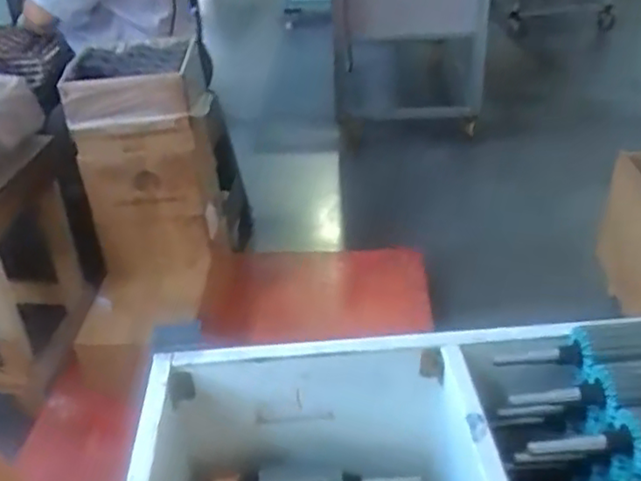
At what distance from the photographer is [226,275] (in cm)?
223.1

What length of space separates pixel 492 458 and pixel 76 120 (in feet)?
4.217

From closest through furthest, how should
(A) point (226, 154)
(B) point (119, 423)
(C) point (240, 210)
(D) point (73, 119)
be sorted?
(D) point (73, 119) < (B) point (119, 423) < (A) point (226, 154) < (C) point (240, 210)

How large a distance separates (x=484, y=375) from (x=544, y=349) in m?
0.066

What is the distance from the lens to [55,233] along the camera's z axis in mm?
1830

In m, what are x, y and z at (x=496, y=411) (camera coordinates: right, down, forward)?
(0.180, 0.175, 0.692)

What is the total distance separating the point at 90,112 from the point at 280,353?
107.1 centimetres

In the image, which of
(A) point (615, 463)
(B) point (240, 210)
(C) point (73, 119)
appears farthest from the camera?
(B) point (240, 210)

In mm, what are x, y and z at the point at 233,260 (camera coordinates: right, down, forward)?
(-285, 65, 2230)

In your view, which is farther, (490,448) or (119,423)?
(119,423)

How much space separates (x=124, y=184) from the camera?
1632 mm

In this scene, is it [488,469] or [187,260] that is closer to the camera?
[488,469]

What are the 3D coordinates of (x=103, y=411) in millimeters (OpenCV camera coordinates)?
(-549, 433, 1713)

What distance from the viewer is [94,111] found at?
1554mm

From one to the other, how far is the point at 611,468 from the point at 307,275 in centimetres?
157.4

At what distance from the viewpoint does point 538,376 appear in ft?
2.222

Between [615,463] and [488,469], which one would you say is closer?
[488,469]

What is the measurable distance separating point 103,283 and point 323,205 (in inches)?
52.01

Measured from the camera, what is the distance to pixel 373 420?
75.7cm

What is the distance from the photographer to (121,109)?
5.089 ft

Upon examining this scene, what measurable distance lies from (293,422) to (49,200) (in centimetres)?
127.9

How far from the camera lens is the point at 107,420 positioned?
1718mm

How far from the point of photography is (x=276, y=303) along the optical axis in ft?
7.142
